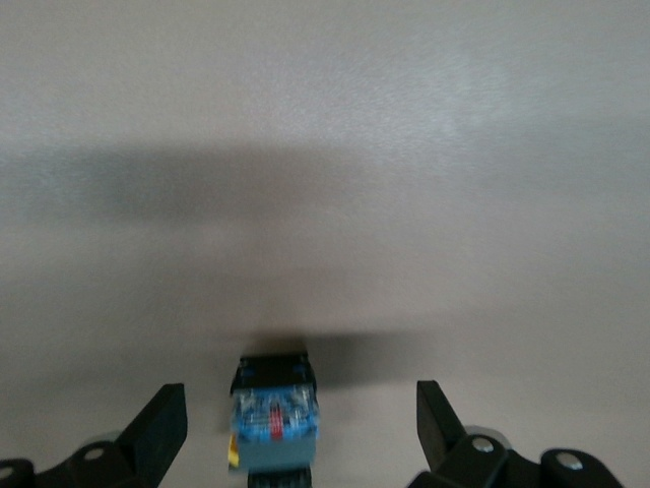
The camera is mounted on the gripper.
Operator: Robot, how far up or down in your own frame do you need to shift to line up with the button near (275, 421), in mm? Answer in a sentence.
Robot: In the eye-in-hand camera, the up/down gap between the gripper's aim and the button near (275, 421) is 5 millimeters down.
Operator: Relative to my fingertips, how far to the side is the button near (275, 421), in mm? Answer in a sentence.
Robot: The off-center distance of the button near (275, 421) from the gripper centerline is 9 millimeters to the left.
